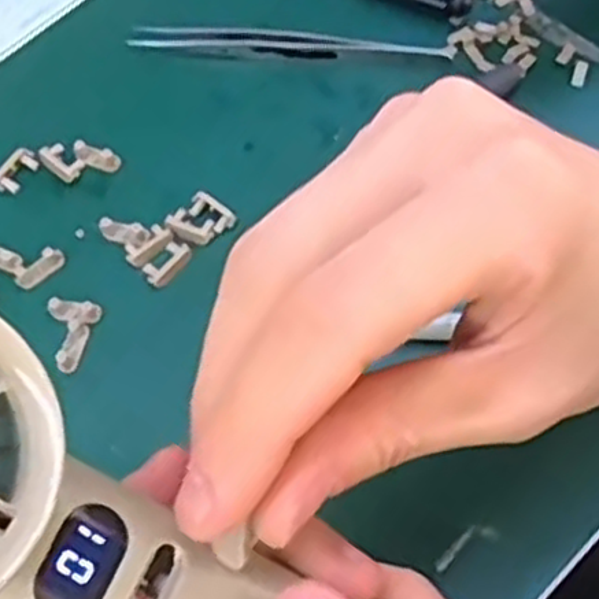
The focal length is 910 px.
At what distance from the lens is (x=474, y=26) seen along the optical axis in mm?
371

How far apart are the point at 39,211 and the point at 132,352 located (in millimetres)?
71

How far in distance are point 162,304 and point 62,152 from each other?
77 mm

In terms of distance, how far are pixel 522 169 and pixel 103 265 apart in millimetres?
224

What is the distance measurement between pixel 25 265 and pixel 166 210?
0.184ft

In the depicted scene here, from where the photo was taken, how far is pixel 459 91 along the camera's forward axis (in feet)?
0.557

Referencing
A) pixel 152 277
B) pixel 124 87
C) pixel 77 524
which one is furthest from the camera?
pixel 124 87

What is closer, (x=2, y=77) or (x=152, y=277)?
(x=152, y=277)

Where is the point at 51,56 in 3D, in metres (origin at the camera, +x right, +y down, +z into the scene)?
(-0.103, -0.101, 0.384)

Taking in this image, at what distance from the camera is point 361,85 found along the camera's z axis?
0.362 metres

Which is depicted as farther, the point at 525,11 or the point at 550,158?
the point at 525,11

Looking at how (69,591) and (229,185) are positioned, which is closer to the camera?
(69,591)

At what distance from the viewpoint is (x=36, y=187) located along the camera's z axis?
14.20 inches

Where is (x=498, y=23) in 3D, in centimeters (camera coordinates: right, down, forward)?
(8.2, -11.3, 37.0)

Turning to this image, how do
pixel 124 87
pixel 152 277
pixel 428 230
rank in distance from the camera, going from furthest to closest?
1. pixel 124 87
2. pixel 152 277
3. pixel 428 230

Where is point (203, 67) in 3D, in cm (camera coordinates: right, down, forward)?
(-3.9, -9.5, 37.4)

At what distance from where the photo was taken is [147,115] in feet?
1.206

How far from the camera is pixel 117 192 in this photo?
14.04 inches

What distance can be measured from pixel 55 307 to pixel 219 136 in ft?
0.304

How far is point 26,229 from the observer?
1.157 feet

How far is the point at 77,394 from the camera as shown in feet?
1.072

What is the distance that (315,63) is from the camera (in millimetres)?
367

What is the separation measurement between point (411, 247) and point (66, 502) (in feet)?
0.268
